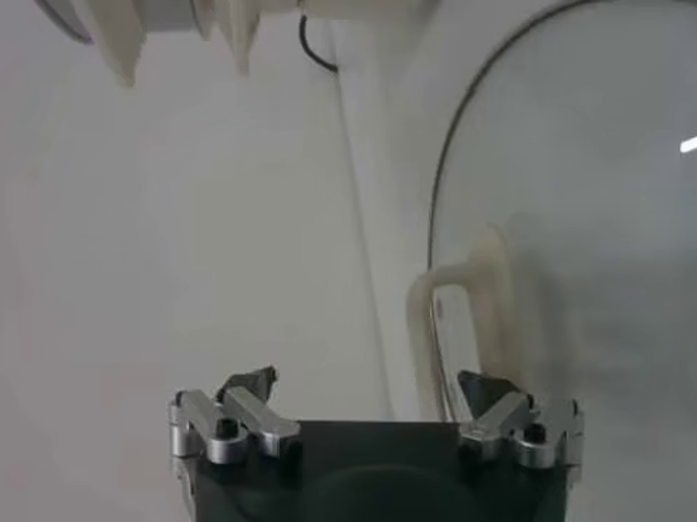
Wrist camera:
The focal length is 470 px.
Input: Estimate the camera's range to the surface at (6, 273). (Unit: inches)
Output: 19.3 inches
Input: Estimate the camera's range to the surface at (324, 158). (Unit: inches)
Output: 21.6 inches
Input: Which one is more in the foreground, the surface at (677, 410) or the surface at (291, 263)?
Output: the surface at (677, 410)
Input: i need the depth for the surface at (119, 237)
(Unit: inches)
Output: 20.0 inches
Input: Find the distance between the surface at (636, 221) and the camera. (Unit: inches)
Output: 6.7 inches
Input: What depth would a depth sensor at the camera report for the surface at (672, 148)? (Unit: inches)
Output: 6.0 inches
